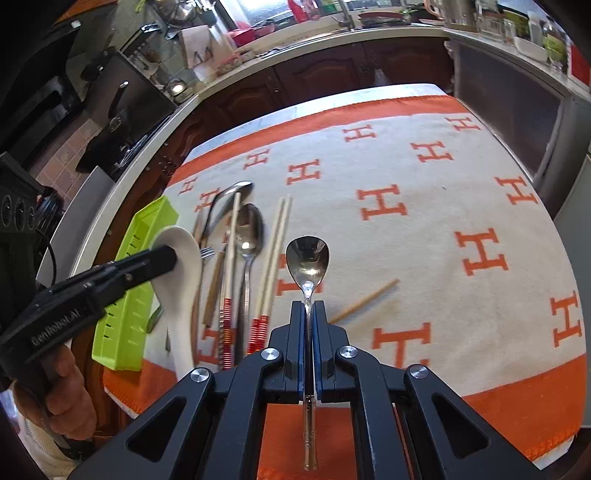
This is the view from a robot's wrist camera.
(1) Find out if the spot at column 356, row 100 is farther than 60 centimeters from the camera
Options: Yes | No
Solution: No
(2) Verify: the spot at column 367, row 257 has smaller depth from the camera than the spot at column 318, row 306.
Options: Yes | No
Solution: No
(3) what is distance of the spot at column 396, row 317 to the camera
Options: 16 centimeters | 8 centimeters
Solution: 16 centimeters
